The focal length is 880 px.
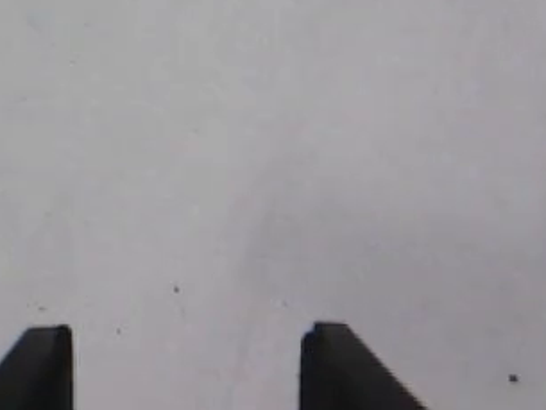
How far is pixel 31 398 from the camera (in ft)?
0.31

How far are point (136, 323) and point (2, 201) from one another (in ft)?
0.22

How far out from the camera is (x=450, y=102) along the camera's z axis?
262 millimetres

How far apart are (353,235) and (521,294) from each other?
47 mm

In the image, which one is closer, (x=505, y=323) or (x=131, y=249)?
(x=505, y=323)

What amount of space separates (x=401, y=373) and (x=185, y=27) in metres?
0.13

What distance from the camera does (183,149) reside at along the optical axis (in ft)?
0.93

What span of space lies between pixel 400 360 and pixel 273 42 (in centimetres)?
10.3

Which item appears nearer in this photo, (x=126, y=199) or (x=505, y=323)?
(x=505, y=323)

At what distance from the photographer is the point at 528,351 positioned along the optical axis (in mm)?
248

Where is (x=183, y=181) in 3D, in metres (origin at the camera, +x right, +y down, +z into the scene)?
(-0.029, -0.007, 0.283)

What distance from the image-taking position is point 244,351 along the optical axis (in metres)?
0.27

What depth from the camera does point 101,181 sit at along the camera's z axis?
0.29 metres

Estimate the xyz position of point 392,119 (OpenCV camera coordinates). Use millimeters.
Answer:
(35, -26, 266)

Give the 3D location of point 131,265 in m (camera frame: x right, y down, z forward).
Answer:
(-0.045, 0.020, 0.284)

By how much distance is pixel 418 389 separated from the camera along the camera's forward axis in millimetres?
254

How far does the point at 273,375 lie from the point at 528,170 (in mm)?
93

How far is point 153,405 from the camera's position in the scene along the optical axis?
27.5 centimetres

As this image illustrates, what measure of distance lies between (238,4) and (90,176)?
7.6 cm

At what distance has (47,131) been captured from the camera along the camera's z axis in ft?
0.99
